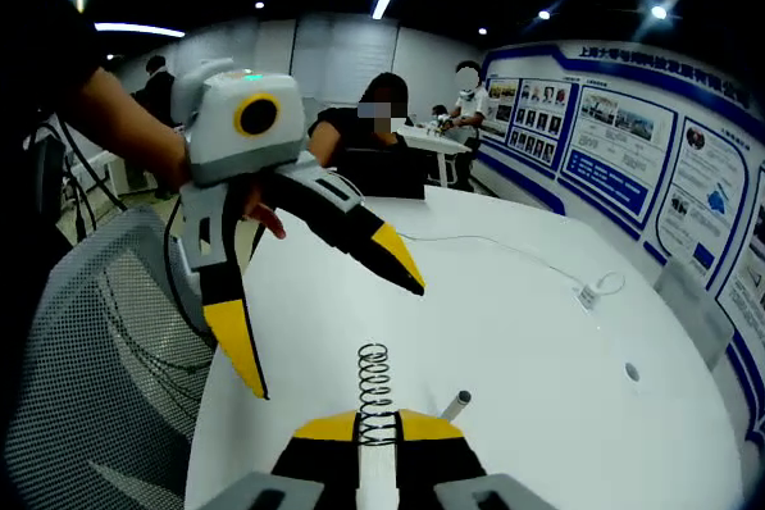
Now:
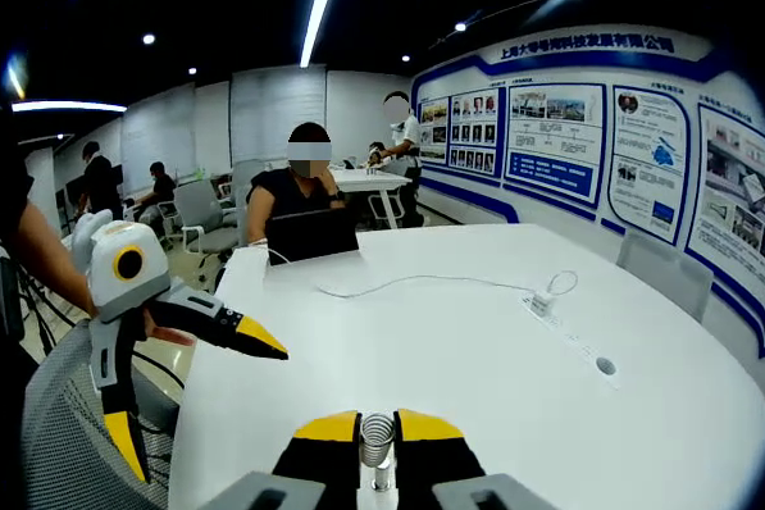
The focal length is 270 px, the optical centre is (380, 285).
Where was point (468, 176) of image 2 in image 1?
[525, 160]
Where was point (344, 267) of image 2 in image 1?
[409, 211]
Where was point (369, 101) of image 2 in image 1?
[439, 65]
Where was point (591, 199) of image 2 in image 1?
[639, 218]
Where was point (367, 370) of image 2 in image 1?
[433, 313]
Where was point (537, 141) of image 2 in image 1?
[600, 146]
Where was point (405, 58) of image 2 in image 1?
[482, 31]
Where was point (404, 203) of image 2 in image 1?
[458, 170]
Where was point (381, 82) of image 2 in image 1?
[453, 49]
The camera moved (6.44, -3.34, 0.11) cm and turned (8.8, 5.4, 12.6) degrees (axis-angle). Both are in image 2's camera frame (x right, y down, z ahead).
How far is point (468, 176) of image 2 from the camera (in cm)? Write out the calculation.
Same point in image 1: (525, 160)
Lens distortion: too large to triangulate
Estimated depth ≈ 315.6 cm
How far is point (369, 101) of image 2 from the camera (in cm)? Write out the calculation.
Same point in image 1: (439, 65)
Lens distortion: too large to triangulate
Estimated depth ≈ 393.9 cm
